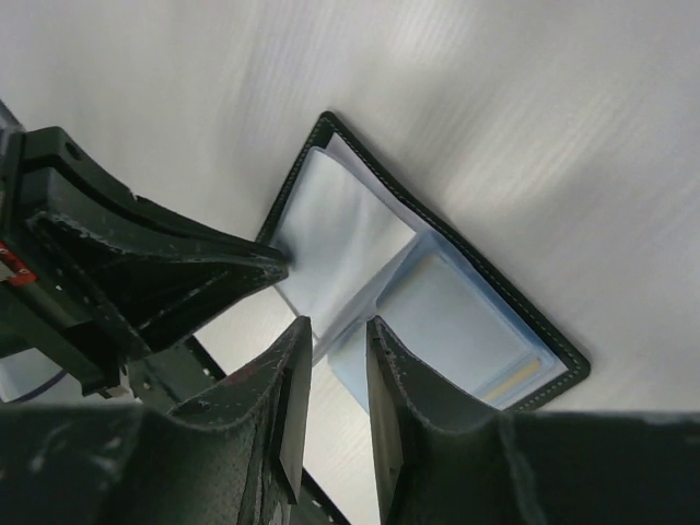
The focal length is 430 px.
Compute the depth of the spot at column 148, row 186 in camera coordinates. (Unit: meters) Around 0.315 m.
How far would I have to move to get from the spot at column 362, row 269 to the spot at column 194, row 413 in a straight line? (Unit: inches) Around 5.9 in.
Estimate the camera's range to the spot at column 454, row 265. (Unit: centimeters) Around 17.5 cm.
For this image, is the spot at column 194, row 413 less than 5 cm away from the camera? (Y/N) N.
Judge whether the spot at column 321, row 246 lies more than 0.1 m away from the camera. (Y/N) Y.
